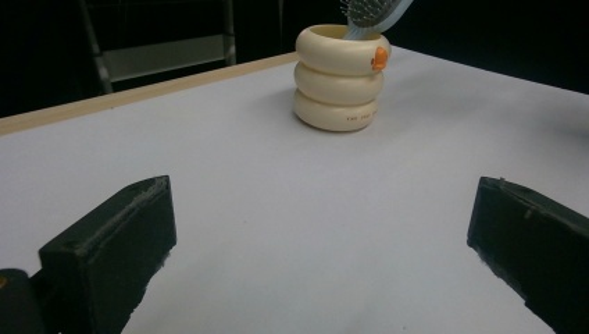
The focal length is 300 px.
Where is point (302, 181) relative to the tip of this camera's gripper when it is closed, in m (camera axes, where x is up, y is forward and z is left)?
(-0.006, 0.160, 0.003)

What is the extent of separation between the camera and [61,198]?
23.5 centimetres

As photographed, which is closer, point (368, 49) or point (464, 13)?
point (368, 49)

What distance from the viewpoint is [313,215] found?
0.240 m

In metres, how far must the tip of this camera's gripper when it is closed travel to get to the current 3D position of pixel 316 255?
0.109

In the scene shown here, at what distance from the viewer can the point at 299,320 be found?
171 mm

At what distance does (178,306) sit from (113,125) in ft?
0.791

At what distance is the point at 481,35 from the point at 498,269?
0.781 m

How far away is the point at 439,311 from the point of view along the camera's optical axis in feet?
0.598

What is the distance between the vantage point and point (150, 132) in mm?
323

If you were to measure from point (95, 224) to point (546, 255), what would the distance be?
0.096 m

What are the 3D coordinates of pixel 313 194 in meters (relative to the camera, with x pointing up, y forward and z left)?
(-0.023, 0.261, -0.016)

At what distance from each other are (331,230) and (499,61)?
0.683 meters

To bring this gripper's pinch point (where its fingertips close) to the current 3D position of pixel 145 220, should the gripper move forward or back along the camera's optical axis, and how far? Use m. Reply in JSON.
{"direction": "back", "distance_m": 0.042}

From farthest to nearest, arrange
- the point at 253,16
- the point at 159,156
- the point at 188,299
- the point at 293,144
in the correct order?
the point at 253,16, the point at 293,144, the point at 159,156, the point at 188,299

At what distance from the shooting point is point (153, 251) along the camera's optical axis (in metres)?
0.075

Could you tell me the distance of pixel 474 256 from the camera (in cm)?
21.8

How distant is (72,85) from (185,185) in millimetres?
1294

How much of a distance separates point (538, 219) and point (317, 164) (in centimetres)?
23.3

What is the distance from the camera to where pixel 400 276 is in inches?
7.87

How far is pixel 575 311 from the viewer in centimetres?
6.2

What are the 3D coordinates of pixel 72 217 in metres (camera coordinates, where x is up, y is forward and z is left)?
(-0.037, 0.219, 0.163)

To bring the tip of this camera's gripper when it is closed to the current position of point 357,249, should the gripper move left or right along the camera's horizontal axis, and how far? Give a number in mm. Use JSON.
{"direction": "right", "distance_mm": 35}

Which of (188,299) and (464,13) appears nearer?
(188,299)

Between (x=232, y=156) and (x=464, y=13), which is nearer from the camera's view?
(x=232, y=156)

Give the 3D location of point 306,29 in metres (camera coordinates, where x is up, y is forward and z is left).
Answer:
(0.146, 0.320, -0.012)

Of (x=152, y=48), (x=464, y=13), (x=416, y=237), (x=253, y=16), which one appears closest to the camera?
(x=416, y=237)
